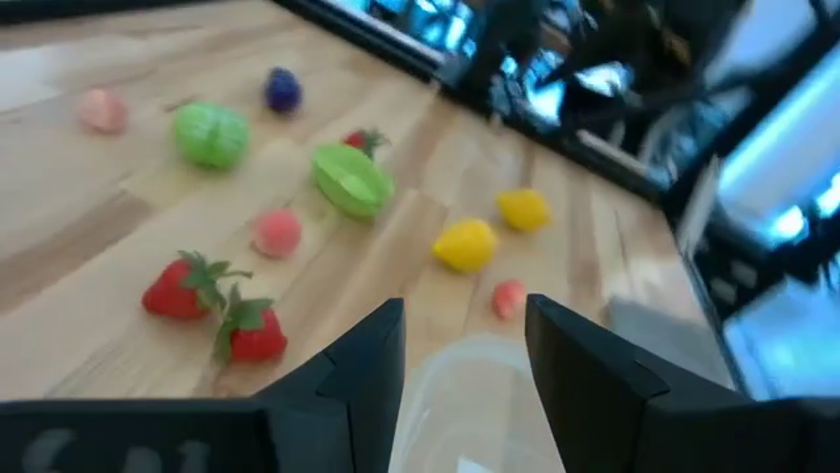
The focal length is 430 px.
<question>If a box is put right beside the soft-edged pink cube seen at (278, 230) on its left-hand side in the picture, is it horizontally closer to the lemon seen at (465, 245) than the soft-edged pink cube seen at (278, 230) is?</question>
<answer>no</answer>
<question>To crop away whatever lies beyond the soft-edged pink cube seen at (278, 230), on the side opposite the lemon, which edge of the image would you trim, left or right?</question>
<answer>left</answer>
<question>After turning this image 90 degrees to the right, is the red strawberry seen at (181, 296) in the top or bottom half?</question>
<answer>top</answer>
